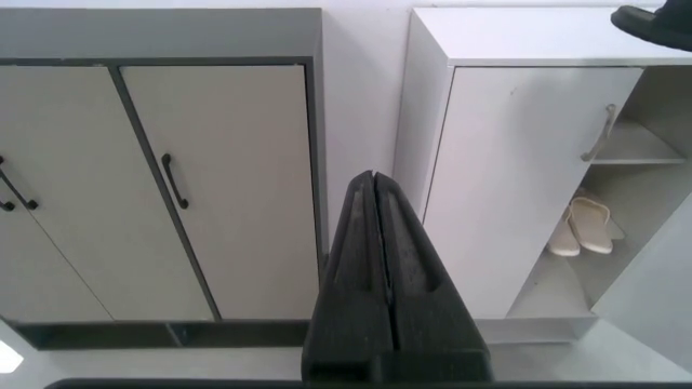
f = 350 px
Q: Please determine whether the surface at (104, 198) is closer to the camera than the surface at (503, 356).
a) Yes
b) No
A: a)
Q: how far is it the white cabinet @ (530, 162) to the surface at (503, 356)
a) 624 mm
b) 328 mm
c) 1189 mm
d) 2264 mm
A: a)
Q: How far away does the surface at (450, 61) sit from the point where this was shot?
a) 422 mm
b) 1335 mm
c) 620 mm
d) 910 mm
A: a)
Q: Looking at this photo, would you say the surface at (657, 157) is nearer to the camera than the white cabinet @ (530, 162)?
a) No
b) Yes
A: a)
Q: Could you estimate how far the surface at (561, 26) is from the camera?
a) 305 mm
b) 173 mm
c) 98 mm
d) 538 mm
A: d)
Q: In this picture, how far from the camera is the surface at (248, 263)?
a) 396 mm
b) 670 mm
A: b)
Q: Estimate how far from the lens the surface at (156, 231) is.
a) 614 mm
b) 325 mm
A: a)
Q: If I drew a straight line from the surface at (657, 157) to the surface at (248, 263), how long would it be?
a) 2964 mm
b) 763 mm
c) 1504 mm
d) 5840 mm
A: b)
